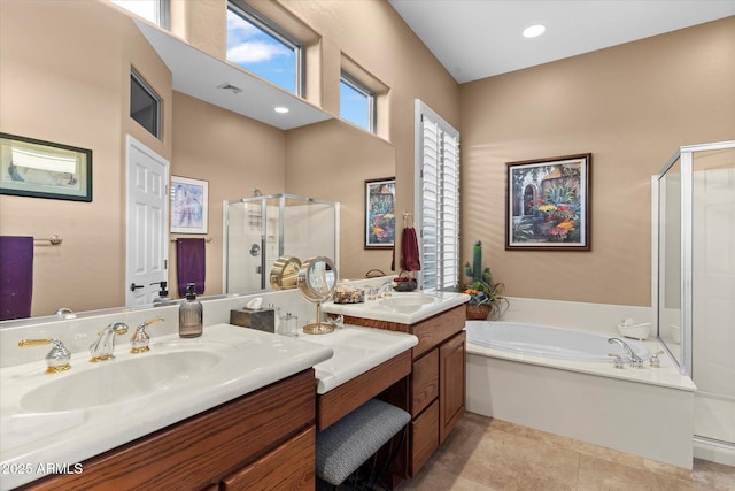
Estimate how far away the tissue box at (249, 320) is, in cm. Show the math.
Opposite edges: (229, 318), (275, 321)
True size: about 17.7 cm
Size in pixels = sqrt((275 - 229)^2 + (321 - 318)^2) = 46 px
Focal length: about 360 px
Depth = focal length * true size / size in pixels = 360 * 17.7 / 46 = 138.5 cm
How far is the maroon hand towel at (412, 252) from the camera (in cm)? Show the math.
Opposite edges: (406, 226), (411, 271)
True size: about 33.2 cm
Size in pixels = sqrt((411 - 406)^2 + (271 - 226)^2) = 45 px
Depth = focal length * true size / size in pixels = 360 * 33.2 / 45 = 265.6 cm
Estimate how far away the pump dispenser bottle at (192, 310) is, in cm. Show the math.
Opposite edges: (190, 282), (190, 338)
True size: about 18.0 cm
Size in pixels = 338 - 282 = 56 px
Depth = focal length * true size / size in pixels = 360 * 18.0 / 56 = 115.7 cm
